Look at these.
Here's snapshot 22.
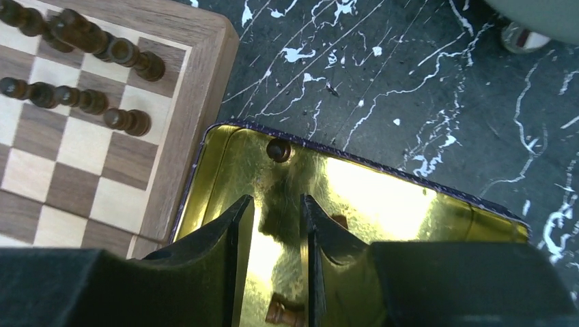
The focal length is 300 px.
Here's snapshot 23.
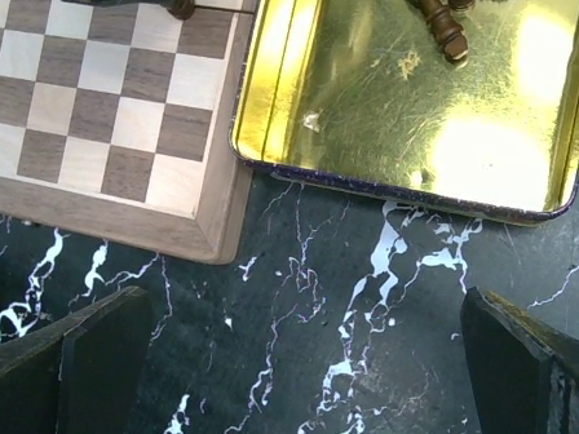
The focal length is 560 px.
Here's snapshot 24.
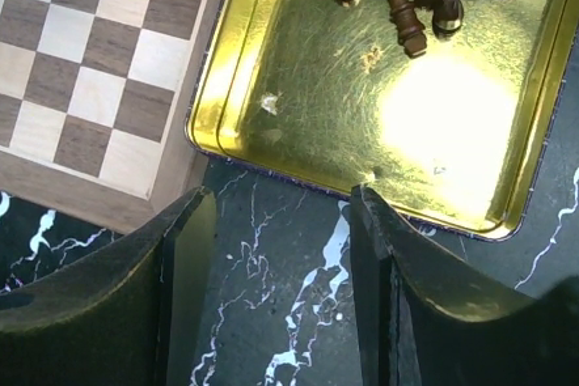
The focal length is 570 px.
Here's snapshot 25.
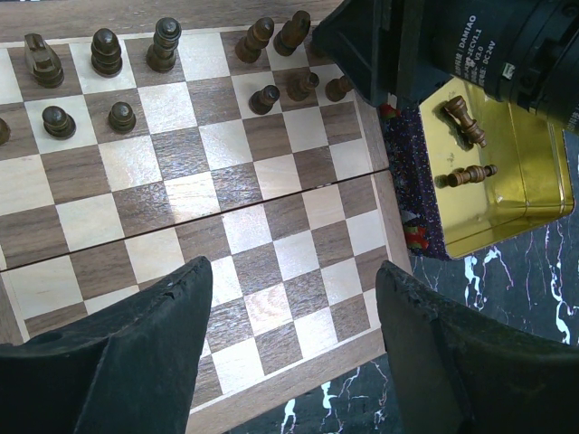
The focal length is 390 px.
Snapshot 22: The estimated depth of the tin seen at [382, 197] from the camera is 19cm.
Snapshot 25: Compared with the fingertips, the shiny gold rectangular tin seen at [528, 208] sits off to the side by 24cm right.
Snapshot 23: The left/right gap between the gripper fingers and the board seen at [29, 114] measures 18cm left.
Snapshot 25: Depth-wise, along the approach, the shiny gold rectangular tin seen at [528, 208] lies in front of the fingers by 19cm.
